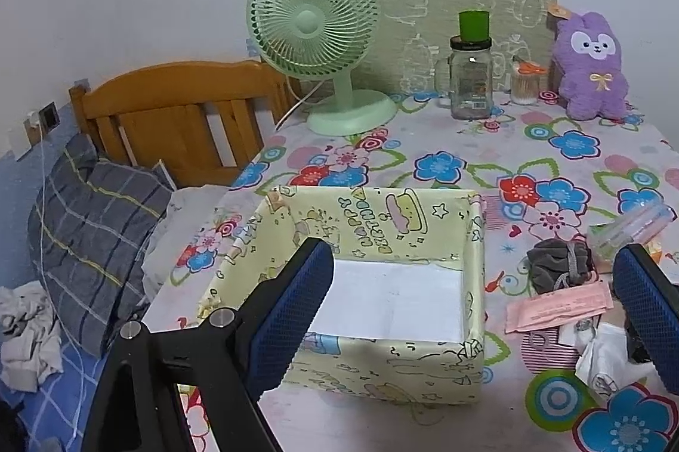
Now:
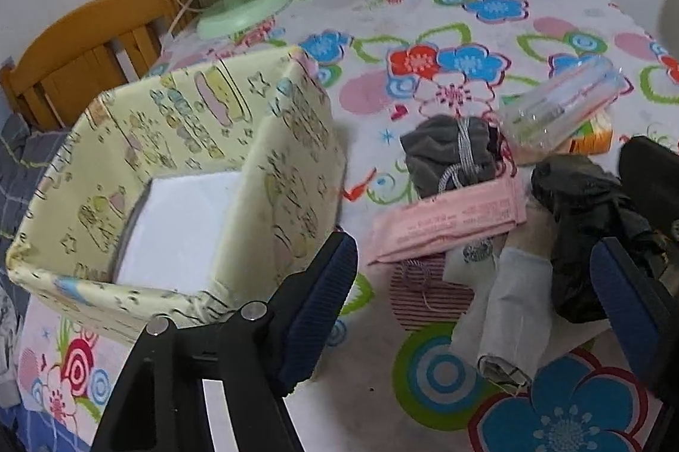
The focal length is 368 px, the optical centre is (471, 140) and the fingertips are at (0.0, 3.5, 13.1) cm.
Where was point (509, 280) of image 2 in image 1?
[605, 340]
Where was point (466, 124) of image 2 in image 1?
[573, 247]
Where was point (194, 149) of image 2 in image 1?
[366, 244]
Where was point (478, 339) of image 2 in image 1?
[589, 371]
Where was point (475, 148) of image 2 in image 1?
[579, 263]
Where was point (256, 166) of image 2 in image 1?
[481, 274]
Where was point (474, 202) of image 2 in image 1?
[580, 296]
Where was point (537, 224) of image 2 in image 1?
[617, 309]
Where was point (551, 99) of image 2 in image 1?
[626, 232]
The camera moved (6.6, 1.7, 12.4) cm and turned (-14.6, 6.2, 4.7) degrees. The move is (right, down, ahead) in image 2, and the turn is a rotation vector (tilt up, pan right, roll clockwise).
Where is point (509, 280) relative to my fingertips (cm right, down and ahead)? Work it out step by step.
Match in image 1: (605, 340)
Lens distortion: too large to triangulate
Estimated depth ≈ 14.8 cm
Right of the camera ≈ 1.6 cm
Down from the camera ≈ 6.0 cm
From the fingertips = (right, down, depth) - fingertips = (1.6, 6.0, 14.8) - (0.0, 3.5, 13.1) = (1.6, 2.5, 1.7) cm
Between the fingers? no
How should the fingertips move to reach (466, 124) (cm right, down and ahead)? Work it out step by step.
Match in image 1: (573, 247)
Lens distortion: too large to triangulate
Estimated depth ≈ 22.3 cm
Right of the camera = (x - centre x) · depth / focal length = (466 - 471) · 22.3 / 368 = -0.3 cm
Down from the camera = (y - centre y) · depth / focal length = (124 - 140) · 22.3 / 368 = -1.0 cm
From the fingertips = (right, down, depth) - fingertips = (-0.3, -1.0, 22.3) - (0.0, 3.5, 13.1) = (-0.3, -4.5, 9.2) cm
Between the fingers? no
